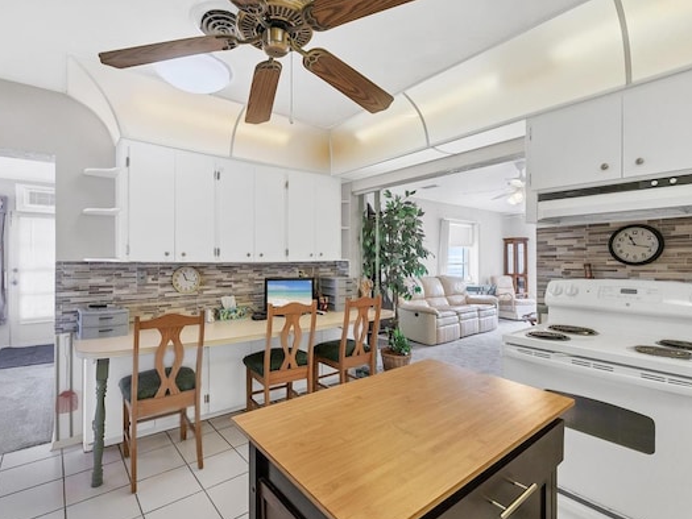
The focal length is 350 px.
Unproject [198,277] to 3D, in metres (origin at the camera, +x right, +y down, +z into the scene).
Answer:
(-1.39, 0.17, 3.15)

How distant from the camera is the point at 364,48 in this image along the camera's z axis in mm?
2282

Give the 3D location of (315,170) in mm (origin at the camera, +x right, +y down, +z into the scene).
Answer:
(-343, -957, 3717)

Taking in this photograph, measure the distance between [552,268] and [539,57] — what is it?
1477 millimetres

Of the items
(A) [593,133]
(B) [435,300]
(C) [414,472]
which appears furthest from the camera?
(B) [435,300]

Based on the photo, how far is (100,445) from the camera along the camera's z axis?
6.77 ft

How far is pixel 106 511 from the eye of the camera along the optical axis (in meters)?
1.82

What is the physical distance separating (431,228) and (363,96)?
241 inches

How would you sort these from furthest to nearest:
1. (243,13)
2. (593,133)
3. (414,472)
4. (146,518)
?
(593,133) > (146,518) > (243,13) > (414,472)

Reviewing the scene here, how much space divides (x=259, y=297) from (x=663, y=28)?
11.1 feet

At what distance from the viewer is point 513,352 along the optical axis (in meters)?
2.22

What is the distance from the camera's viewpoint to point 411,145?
306 centimetres

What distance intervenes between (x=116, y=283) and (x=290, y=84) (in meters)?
2.16

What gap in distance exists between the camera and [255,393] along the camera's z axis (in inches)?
107

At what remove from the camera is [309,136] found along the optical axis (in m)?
3.58

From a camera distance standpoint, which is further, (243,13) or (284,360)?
(284,360)

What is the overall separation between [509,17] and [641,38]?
67 centimetres

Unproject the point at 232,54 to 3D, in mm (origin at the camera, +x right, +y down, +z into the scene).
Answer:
(-768, -1373, 2269)

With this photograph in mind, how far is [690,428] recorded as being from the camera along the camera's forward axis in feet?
5.43

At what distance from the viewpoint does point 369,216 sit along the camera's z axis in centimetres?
487

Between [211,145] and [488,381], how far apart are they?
274cm

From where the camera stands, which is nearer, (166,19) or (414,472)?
(414,472)

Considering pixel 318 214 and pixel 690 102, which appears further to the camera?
pixel 318 214
